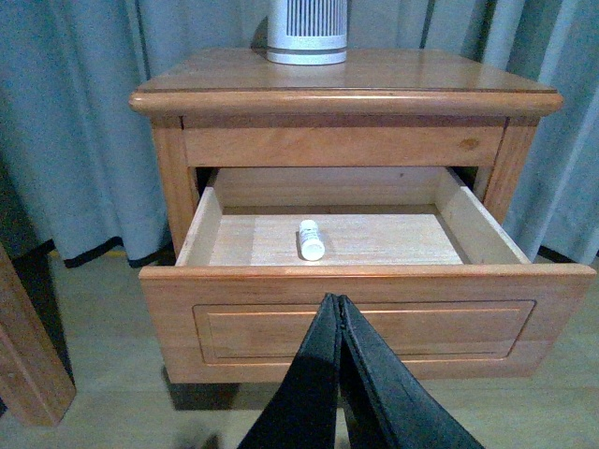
Q1. Does the gap between the lens and point (53, 148) exceed 0.48 metres? (yes/no)
A1. yes

Q2. How far away from the viewer does point (448, 303) sit in meters? A rough figure will do.
A2. That's 0.31 metres.

Q3. Along the viewing direction, how far away is point (276, 352) in meters? A rough figure will do.
A3. Looks like 0.34 metres.

Q4. What's the range from the camera to point (575, 349) in meters? A rough figure will do.
A4. I'd estimate 0.74 metres.

